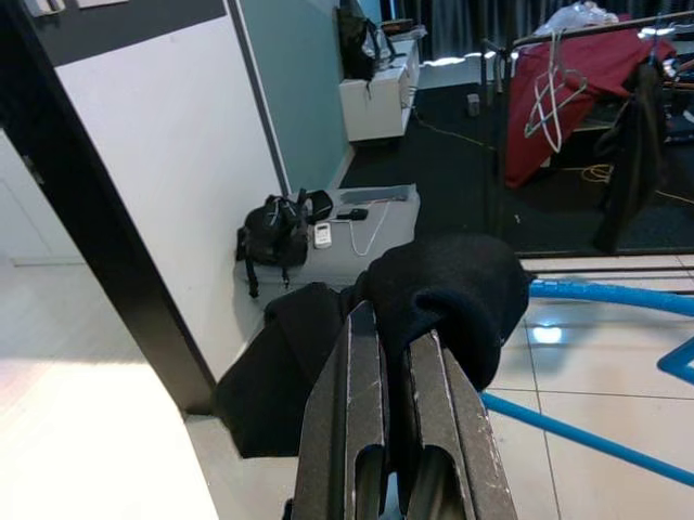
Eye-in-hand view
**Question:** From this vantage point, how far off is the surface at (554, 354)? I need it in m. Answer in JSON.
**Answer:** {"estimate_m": 1.21}

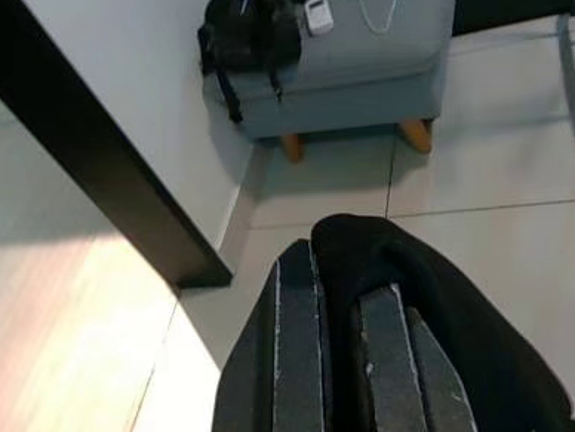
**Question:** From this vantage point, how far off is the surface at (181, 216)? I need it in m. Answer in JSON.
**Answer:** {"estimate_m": 1.12}

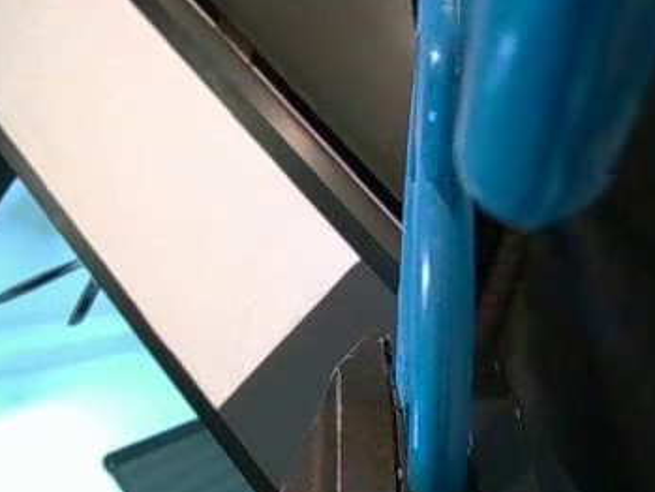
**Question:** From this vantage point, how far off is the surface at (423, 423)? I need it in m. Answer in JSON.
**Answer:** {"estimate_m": 0.07}

